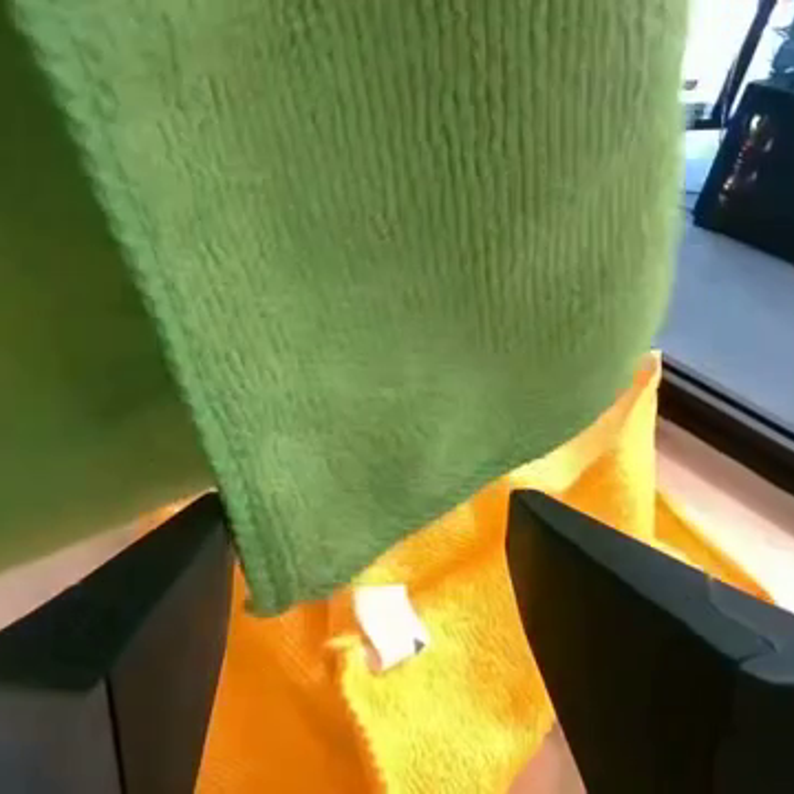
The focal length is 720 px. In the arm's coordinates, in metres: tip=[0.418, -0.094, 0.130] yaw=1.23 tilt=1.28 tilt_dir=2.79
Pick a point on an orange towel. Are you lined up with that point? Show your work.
Orange towel: at (433, 726)
Going straight down, the gripper lands at: (379, 520)
Error right in the picture ≈ 0.028 m
Error up in the picture ≈ 0.028 m (measured in the arm's xy plane; from this camera angle, the point appears below the landing spot)
Picture right, in the arm's axes = (cos(yaw), sin(yaw)) = (cos(1.23), sin(1.23)) = (0.334, 0.942)
Picture up, in the arm's axes = (-sin(yaw), cos(yaw)) = (-0.942, 0.334)
Move = error right × picture right + error up × picture up = 0.028 × (0.334, 0.942) + 0.028 × (-0.942, 0.334) = (-0.017, 0.036) m
Target = tip + move = (0.418, -0.094) + (-0.017, 0.036) = (0.401, -0.058) m
Distance to move = √((-0.017)² + 0.036²) = 0.040 m
Lined up (within 0.02 m)? 0.040 ≥ 0.02, so no
